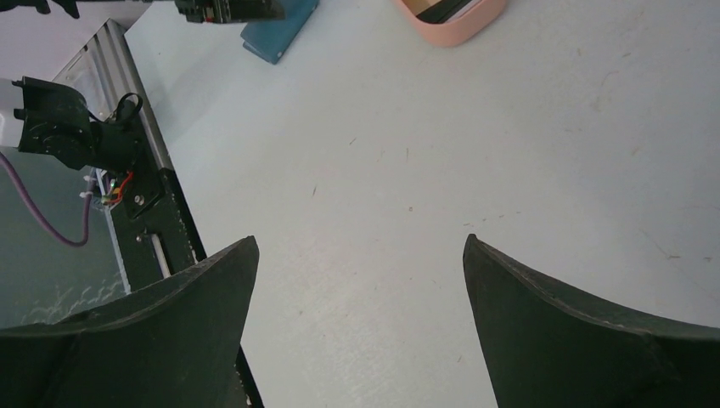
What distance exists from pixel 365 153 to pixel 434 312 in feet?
0.59

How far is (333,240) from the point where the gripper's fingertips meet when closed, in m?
0.25

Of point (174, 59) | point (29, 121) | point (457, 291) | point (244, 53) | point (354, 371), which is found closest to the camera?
point (457, 291)

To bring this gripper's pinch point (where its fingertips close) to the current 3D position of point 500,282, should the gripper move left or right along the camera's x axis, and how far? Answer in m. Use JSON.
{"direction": "right", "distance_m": 0.043}

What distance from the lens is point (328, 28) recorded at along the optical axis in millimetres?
459

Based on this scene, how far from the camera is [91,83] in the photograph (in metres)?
0.65

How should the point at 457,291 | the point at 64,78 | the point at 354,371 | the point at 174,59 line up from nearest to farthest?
the point at 457,291, the point at 354,371, the point at 174,59, the point at 64,78

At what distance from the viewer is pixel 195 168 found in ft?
1.65

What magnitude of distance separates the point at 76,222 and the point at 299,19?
47.4cm

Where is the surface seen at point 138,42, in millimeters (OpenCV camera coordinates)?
(-385, -276, 621)

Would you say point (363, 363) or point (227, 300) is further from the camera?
point (363, 363)

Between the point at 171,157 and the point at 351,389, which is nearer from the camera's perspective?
the point at 351,389

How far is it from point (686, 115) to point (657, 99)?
0.02 m

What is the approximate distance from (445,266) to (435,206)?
5.9 centimetres

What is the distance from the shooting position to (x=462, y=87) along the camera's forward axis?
373 mm

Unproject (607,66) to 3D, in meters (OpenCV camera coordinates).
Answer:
(0.217, -0.122, 0.322)

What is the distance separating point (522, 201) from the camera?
327 mm

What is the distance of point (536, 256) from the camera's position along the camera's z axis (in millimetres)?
314

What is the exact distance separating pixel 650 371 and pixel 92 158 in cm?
59.4

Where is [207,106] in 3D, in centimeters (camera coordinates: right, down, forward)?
(-22.1, -13.8, 51.8)

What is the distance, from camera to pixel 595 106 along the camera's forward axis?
1.048 feet

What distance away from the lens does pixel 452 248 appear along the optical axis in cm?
34.4

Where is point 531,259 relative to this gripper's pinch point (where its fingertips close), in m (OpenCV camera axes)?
(0.147, 0.031, 0.166)

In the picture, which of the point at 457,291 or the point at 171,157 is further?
the point at 171,157

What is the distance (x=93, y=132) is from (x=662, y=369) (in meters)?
0.59

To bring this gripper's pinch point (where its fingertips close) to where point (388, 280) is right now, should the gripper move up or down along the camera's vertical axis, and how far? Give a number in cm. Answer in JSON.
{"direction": "down", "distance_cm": 5.8}

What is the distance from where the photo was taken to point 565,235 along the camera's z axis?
30.8 centimetres
